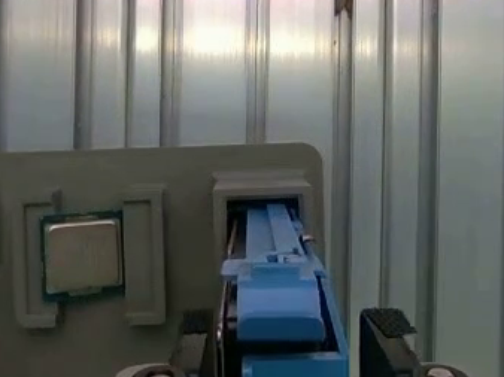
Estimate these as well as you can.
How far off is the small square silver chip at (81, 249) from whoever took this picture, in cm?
25.4
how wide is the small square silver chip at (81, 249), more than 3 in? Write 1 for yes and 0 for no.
0
